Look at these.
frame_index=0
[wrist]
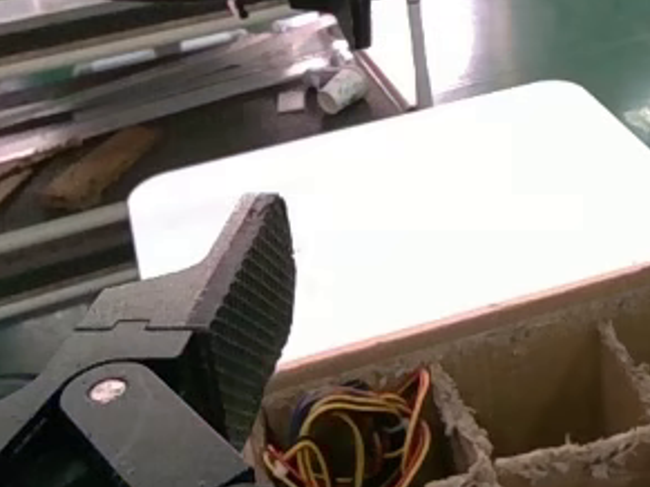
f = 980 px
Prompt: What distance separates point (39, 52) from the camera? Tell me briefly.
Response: I'd say 1.46 meters.

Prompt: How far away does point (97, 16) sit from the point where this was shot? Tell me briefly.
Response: Looks like 1.45 meters.

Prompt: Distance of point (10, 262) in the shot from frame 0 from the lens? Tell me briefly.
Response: Looks like 1.69 meters.

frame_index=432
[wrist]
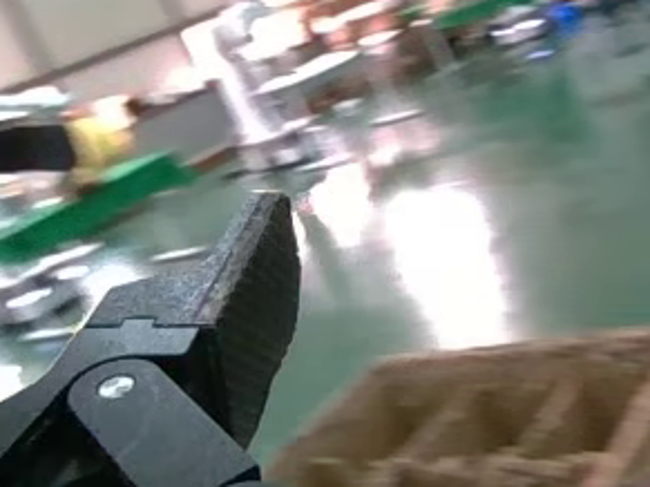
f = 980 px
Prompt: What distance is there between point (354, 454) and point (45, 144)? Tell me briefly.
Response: About 0.31 meters.

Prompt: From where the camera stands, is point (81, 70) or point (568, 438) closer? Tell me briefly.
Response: It looks like point (568, 438) is nearer.

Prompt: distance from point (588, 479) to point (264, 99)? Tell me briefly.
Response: 8.08 meters or so.

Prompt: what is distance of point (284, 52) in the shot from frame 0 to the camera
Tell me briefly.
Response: The depth is 2.16 meters.

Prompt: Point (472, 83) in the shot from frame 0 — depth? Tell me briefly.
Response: Somewhere near 3.07 meters.

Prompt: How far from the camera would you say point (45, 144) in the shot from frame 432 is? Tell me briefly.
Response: The camera is 0.48 meters from point (45, 144) in the shot from frame 432.

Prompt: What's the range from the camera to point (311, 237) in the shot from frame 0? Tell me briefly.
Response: Point (311, 237) in the shot from frame 0 sits about 1.09 meters away.

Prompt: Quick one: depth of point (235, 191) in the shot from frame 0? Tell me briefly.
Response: Estimated at 1.19 meters.

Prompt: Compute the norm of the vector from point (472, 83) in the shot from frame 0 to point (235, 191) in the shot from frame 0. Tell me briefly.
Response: Somewhere around 2.02 meters.

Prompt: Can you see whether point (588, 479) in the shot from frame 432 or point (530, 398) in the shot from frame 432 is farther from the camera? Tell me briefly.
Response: Farther: point (530, 398) in the shot from frame 432

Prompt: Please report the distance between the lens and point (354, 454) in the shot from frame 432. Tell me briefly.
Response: Estimated at 0.68 meters.

